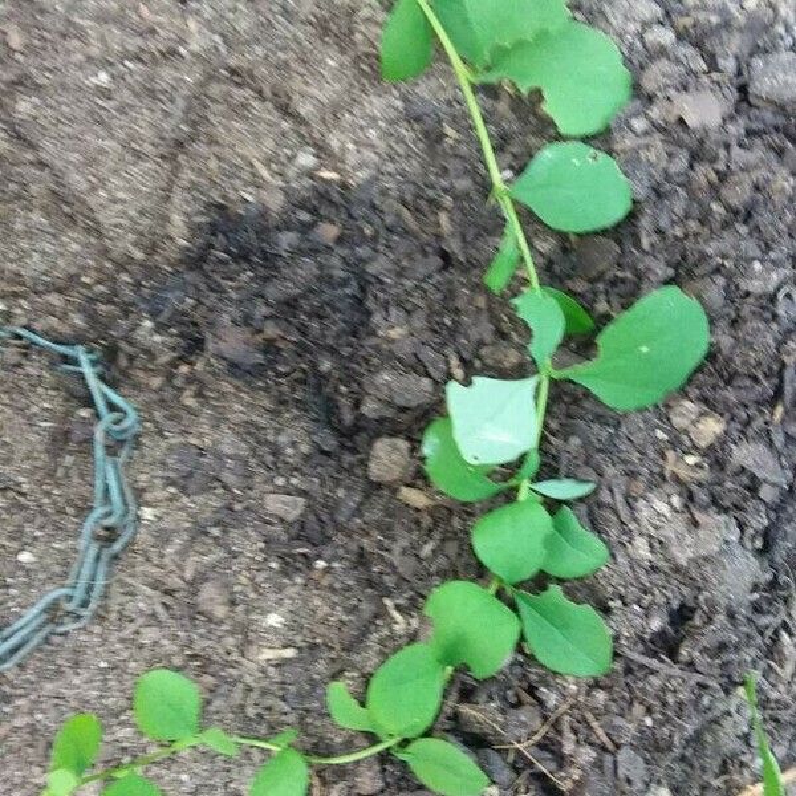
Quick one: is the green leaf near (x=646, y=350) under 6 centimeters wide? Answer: yes
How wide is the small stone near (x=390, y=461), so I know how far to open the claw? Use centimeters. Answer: 1.4 centimeters
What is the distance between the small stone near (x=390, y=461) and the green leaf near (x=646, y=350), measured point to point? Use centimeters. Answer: 9.2 centimeters
